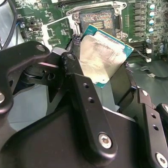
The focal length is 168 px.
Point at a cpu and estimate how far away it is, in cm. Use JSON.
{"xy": [102, 58], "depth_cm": 14.6}
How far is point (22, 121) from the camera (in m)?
0.262
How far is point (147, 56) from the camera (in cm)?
31.9
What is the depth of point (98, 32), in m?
0.134
